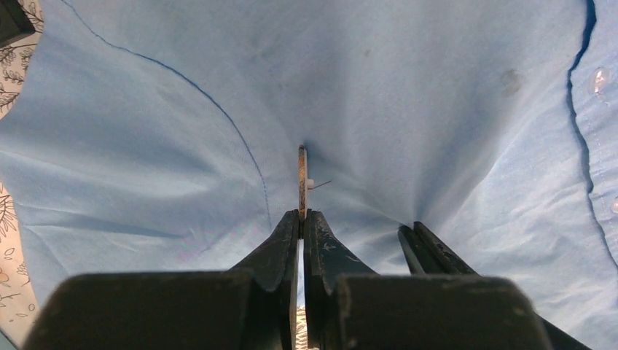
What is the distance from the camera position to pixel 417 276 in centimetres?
3.3

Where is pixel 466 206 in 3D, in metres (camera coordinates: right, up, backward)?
(0.097, -0.018, -0.194)

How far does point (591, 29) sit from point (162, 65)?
0.697 ft

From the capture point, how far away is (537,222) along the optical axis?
0.653ft

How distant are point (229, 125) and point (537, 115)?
6.74 inches

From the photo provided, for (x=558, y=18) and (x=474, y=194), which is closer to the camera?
(x=558, y=18)

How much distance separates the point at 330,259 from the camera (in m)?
0.085

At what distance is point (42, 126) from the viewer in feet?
0.575

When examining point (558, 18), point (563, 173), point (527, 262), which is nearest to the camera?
point (558, 18)

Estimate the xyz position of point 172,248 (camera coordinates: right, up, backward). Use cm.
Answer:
(-8.7, -4.4, -19.5)

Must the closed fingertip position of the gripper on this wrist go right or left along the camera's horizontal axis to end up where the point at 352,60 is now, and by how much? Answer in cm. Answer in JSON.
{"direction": "right", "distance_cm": 2.4}

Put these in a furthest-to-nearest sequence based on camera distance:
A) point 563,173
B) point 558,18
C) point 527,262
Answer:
point 527,262 > point 563,173 > point 558,18

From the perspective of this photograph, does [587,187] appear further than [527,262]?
No

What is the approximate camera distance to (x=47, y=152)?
182mm

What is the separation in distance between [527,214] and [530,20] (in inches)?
4.48

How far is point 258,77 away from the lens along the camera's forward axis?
0.165m

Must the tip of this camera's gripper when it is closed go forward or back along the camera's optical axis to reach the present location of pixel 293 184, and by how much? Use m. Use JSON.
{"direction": "forward", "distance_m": 0.040}

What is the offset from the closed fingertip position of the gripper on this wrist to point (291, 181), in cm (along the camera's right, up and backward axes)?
(-0.9, 1.7, -3.9)

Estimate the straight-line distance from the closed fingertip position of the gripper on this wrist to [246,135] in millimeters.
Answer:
61

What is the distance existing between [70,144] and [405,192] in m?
0.200

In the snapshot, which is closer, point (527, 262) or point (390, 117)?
point (390, 117)

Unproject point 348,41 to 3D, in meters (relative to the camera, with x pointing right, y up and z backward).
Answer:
(0.019, 0.070, -0.159)

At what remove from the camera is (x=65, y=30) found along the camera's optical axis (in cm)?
15.4

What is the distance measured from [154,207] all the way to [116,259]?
0.135ft

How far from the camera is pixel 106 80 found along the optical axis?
0.165m

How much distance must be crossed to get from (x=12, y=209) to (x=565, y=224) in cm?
35.2

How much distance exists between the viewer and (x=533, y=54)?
0.523ft
